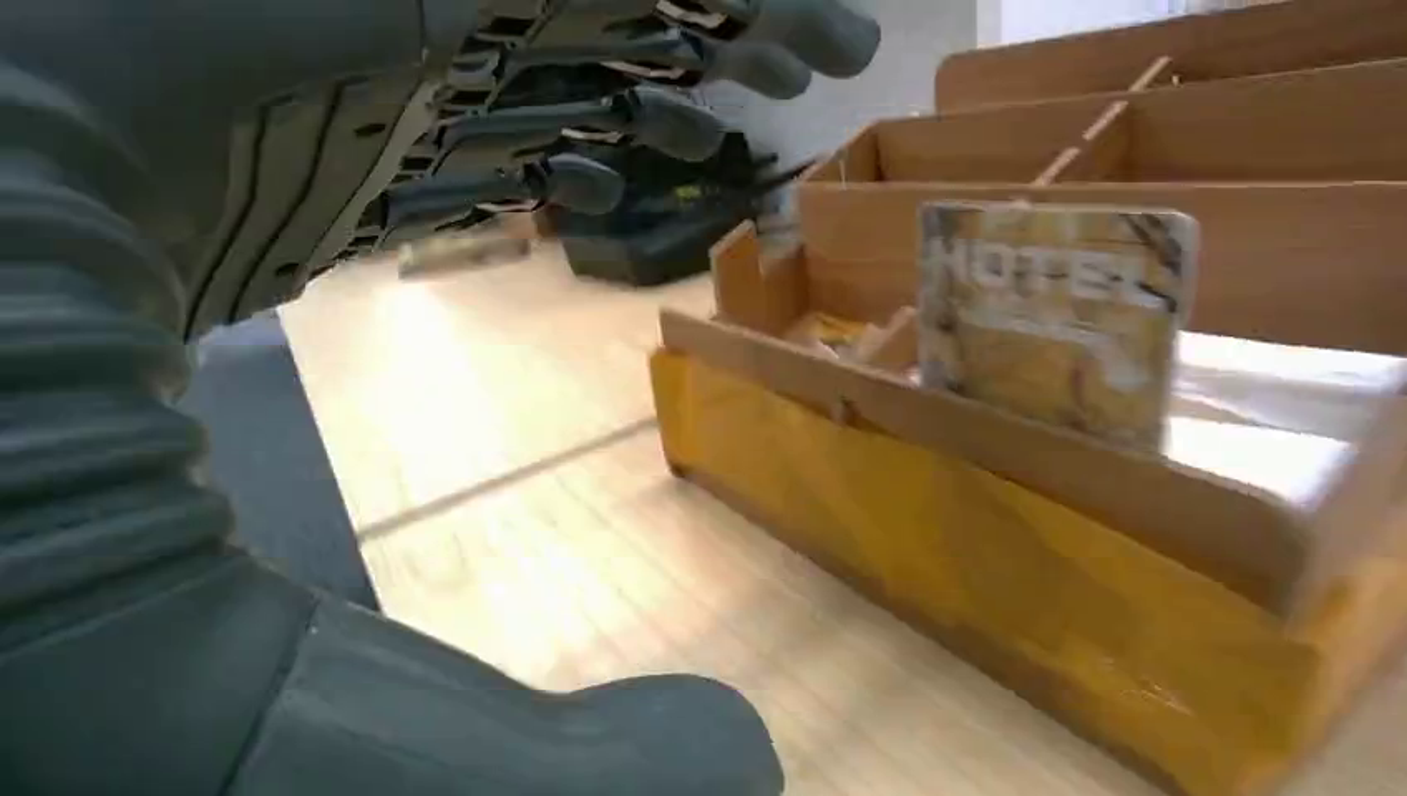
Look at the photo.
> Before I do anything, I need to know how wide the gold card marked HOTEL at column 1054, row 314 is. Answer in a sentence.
The breadth of the gold card marked HOTEL at column 1054, row 314 is about 5 centimeters.
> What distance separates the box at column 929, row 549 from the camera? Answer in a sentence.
The z-distance from the camera to the box at column 929, row 549 is 18 centimeters.
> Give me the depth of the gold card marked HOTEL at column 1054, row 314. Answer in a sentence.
The camera sees the gold card marked HOTEL at column 1054, row 314 at a depth of 14 centimeters.
